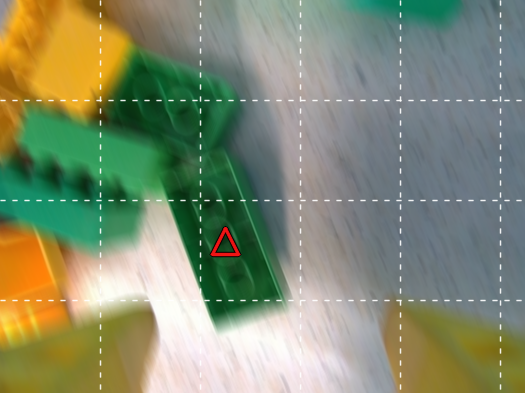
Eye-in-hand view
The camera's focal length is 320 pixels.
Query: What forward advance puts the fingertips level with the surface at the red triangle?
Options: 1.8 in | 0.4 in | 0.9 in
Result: 1.8 in
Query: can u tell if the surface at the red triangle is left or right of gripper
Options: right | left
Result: left
